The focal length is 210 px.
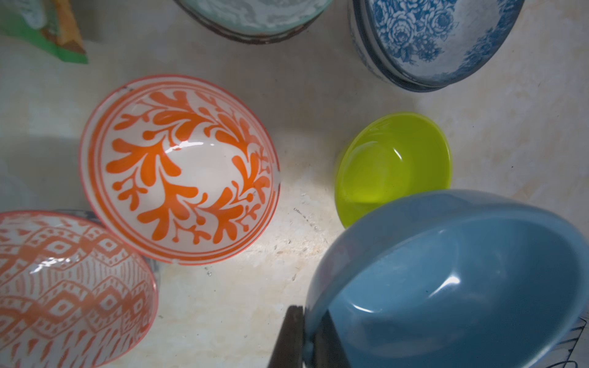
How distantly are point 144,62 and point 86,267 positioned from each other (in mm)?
170

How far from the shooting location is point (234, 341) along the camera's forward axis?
0.241m

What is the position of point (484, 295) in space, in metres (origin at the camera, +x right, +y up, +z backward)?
(0.097, -0.051, -0.109)

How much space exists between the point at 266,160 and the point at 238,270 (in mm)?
128

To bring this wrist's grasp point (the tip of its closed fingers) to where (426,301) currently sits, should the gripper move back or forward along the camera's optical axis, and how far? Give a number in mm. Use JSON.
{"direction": "forward", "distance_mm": 24}

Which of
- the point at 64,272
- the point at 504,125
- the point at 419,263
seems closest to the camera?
the point at 419,263

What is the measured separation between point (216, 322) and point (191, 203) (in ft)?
0.455

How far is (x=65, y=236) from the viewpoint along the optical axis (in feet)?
0.538

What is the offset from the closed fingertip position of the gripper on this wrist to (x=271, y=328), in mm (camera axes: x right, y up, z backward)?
(-35, -103, -153)

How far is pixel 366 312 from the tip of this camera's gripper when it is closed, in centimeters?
5.0

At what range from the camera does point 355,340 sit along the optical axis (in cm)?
11.9

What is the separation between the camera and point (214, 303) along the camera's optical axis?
22.2 centimetres

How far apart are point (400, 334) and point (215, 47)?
0.228 m

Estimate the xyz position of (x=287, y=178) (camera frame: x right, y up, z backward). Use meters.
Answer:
(-0.012, 0.012, -0.203)

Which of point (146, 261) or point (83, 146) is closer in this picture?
point (83, 146)

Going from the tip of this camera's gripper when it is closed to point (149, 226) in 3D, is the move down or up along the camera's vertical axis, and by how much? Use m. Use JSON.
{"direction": "up", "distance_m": 0.028}

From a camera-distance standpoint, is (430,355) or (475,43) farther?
(475,43)

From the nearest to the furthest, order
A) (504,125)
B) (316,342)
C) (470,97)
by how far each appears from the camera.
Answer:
(316,342) < (470,97) < (504,125)

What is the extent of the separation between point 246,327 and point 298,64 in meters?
0.265

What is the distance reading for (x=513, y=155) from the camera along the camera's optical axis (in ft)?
0.881

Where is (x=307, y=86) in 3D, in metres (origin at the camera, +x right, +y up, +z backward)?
(0.007, 0.089, -0.185)

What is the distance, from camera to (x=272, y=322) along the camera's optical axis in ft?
0.809

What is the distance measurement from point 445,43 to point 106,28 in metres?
0.251

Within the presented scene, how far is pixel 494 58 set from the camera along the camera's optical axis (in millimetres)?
225

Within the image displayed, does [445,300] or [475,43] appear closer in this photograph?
[445,300]

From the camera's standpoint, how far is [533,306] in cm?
9.5

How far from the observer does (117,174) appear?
13.3cm
